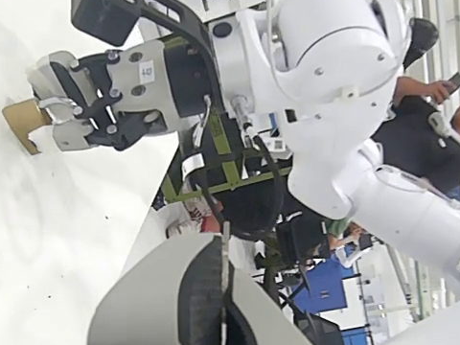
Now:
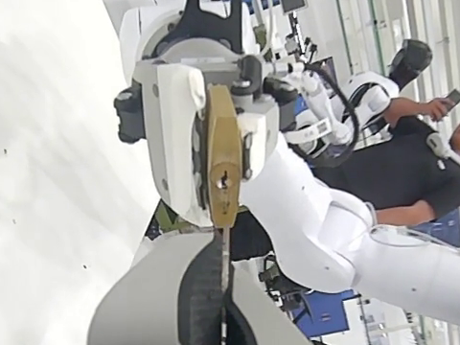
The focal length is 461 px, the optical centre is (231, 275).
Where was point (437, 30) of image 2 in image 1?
[449, 7]
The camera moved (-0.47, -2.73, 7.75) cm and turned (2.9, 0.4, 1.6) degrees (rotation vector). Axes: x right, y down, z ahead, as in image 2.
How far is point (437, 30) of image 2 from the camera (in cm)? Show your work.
In image 1: (449, 7)
Lens distortion: too large to triangulate
Depth by eye ≈ 495.5 cm
